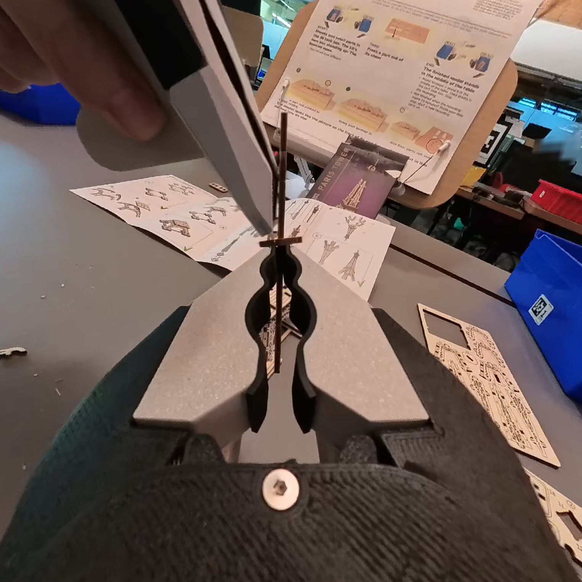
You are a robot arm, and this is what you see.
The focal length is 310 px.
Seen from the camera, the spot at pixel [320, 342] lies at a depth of 8 centimetres.
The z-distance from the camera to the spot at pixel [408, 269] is 46 centimetres.
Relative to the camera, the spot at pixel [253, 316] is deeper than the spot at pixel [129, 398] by 3 centimetres.
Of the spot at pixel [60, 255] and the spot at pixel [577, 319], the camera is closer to the spot at pixel [60, 255].
